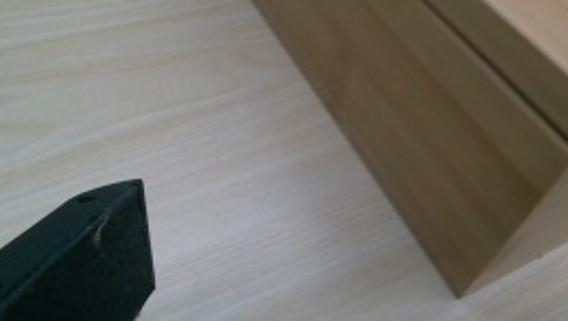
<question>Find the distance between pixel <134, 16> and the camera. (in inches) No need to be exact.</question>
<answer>Roughly 9 inches.</answer>
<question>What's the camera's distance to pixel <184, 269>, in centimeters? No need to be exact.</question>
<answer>16 centimeters.</answer>
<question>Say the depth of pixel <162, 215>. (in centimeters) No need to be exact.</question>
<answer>Estimated at 17 centimeters.</answer>
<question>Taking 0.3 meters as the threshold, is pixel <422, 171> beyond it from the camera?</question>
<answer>no</answer>
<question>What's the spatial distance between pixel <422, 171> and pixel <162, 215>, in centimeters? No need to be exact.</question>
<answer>They're about 9 centimeters apart.</answer>
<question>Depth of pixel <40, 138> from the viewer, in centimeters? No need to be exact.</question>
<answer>19 centimeters.</answer>
